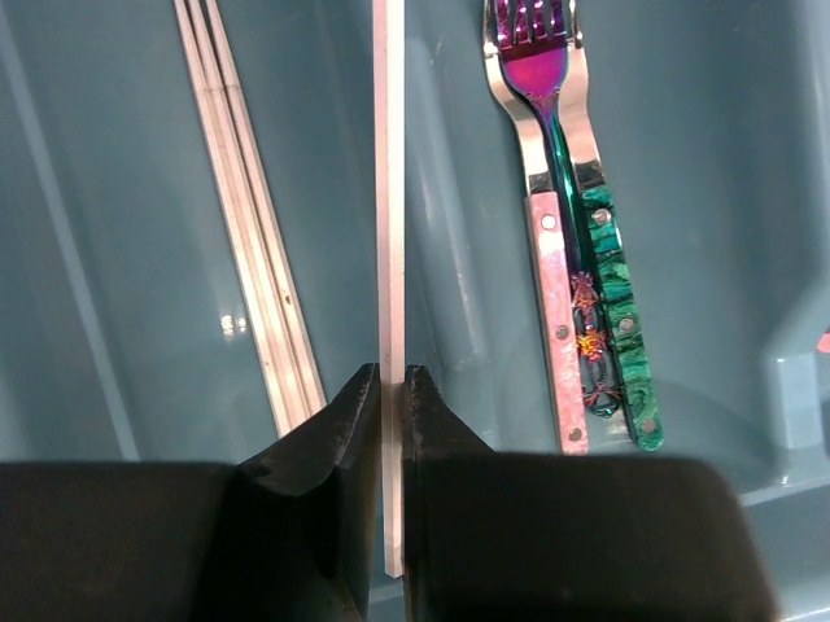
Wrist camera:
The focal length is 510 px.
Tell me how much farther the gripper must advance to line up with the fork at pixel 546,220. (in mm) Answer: 78 mm
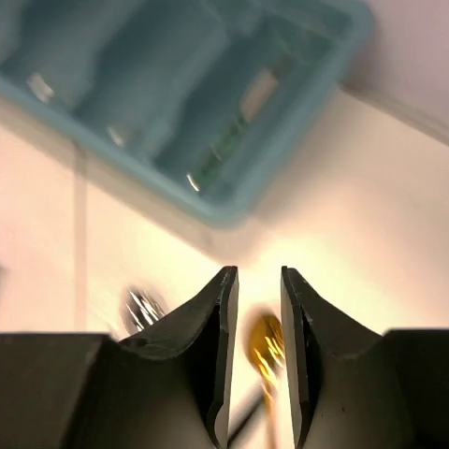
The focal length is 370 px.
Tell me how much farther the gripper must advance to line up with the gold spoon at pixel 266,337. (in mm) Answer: 78 mm
